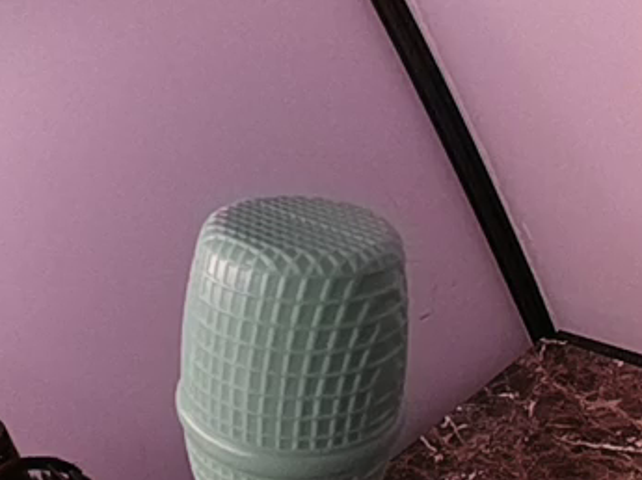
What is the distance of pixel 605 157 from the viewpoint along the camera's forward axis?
2.008 ft

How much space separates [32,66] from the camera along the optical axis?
648mm

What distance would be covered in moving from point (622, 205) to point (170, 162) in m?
0.500

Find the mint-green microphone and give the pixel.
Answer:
(293,391)

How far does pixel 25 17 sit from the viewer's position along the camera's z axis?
640 millimetres

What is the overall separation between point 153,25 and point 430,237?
44.4 cm

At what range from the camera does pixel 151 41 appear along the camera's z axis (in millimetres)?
694

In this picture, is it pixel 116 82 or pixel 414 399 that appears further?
pixel 414 399

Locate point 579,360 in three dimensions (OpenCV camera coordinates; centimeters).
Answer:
(32.9, 15.0, 75.5)

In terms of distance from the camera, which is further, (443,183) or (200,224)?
(443,183)

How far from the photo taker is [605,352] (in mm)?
741

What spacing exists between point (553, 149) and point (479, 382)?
0.371 meters

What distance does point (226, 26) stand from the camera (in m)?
0.724

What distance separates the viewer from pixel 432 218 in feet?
2.756

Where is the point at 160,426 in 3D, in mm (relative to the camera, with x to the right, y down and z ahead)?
(-194, 219, 724)

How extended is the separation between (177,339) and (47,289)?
16.3cm

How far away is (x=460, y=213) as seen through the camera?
0.854 metres

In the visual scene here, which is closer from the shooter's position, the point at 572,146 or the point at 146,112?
the point at 572,146
